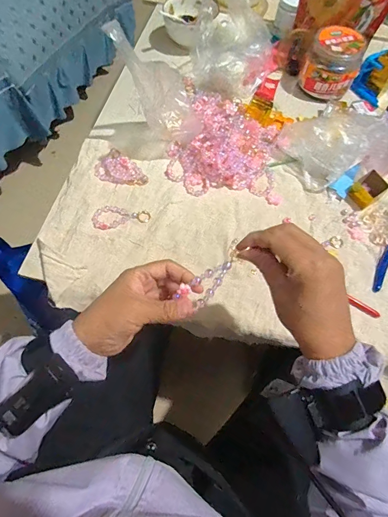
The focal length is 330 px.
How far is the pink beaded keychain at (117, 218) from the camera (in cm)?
55.4
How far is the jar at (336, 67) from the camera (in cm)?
66.7
